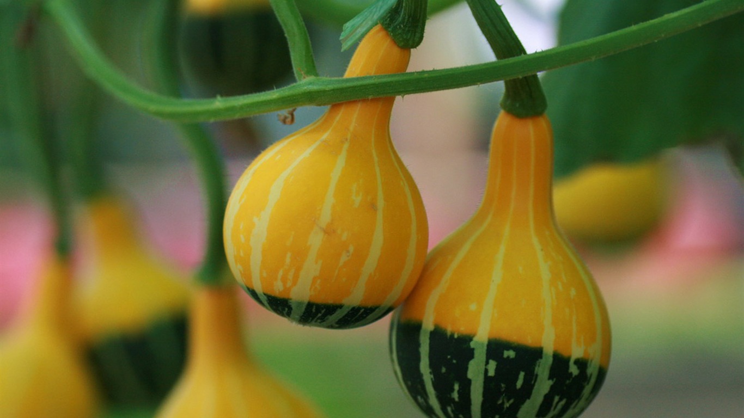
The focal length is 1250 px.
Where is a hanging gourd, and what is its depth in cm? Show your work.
Pixel: (331, 213)
Endpoints: (298, 322), (385, 32)
Size in the image = √((385 - 298)² + (322 - 32)²) = 303 px
True size ≈ 11.2 cm
Depth = focal length · true size / size in the image = 1250 · 11.2 / 303 = 46.2 cm
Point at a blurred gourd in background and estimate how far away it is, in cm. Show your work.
Pixel: (128, 308)
Endpoints: (105, 196), (150, 405)
Size in the image = √((150 - 105)² + (405 - 196)²) = 214 px
True size ≈ 13.7 cm
Depth = focal length · true size / size in the image = 1250 · 13.7 / 214 = 80.0 cm
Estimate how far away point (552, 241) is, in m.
0.500
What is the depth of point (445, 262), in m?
0.495
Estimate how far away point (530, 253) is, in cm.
49.0
